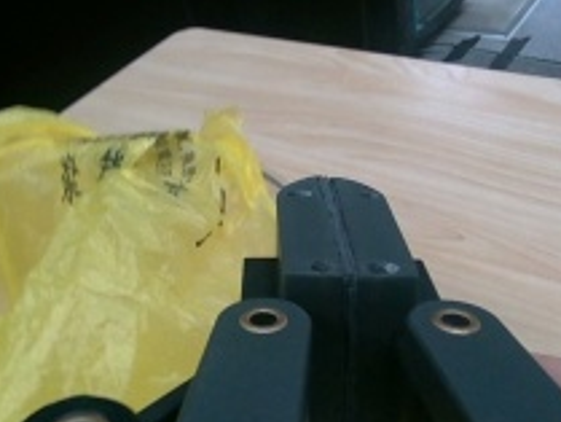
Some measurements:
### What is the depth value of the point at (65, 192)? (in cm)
19.4 centimetres

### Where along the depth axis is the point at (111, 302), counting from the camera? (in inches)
6.3 inches

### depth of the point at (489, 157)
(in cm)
39.3 centimetres

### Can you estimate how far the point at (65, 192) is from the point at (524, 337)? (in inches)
8.9 inches

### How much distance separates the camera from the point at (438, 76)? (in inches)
18.8 inches

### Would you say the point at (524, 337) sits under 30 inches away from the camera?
yes

